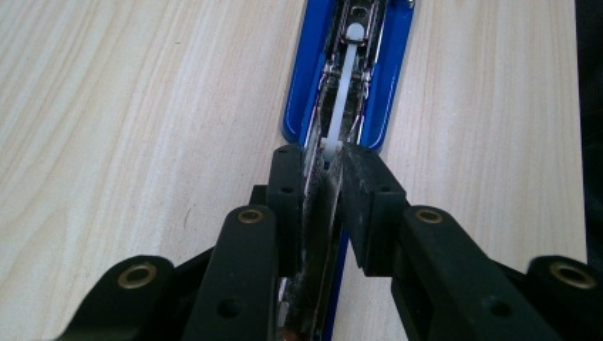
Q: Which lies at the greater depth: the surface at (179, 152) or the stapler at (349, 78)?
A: surface at (179, 152)
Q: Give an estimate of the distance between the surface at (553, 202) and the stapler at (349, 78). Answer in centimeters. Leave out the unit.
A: 11.6
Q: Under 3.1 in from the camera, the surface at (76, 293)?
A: no
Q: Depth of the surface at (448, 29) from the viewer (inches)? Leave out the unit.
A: 6.8
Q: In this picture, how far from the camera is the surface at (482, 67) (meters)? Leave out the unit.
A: 0.165
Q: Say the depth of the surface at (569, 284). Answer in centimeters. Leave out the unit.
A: 5.6
